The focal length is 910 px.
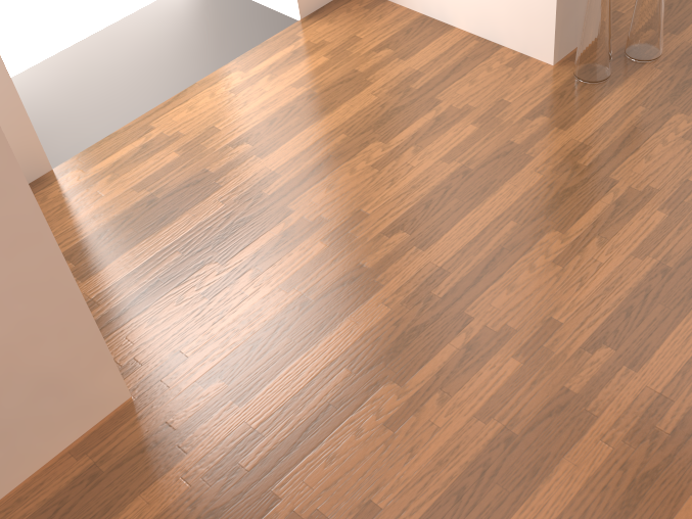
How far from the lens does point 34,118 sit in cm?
420

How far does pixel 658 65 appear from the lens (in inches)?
139

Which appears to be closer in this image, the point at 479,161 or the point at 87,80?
the point at 479,161

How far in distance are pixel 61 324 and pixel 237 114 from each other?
149 cm

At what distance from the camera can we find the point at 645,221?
2.94 metres

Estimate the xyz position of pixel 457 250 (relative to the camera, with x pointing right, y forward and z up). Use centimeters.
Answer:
(36, 295, 3)

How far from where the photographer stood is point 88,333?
245 cm

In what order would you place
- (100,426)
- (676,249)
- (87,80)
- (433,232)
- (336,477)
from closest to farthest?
(336,477) → (100,426) → (676,249) → (433,232) → (87,80)

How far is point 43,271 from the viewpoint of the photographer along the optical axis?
225 cm

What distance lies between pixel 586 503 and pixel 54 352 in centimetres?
142

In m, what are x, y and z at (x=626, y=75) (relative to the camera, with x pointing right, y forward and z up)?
(1.10, 3.52, 0.73)

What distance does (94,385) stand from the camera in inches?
101

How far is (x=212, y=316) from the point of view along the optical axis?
2.87 meters

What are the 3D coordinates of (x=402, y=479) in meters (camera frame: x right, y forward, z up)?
(0.15, 2.37, -0.58)

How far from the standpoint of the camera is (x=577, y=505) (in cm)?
226

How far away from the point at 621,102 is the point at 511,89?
1.41 ft

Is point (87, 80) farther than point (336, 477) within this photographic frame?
Yes

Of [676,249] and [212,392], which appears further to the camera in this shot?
[676,249]

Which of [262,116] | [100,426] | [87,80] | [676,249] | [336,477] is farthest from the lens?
[87,80]

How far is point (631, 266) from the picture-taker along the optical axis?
9.21 feet

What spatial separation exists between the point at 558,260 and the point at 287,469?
1.09 metres

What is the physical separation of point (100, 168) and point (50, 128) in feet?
3.10

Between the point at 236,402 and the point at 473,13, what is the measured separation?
6.67ft
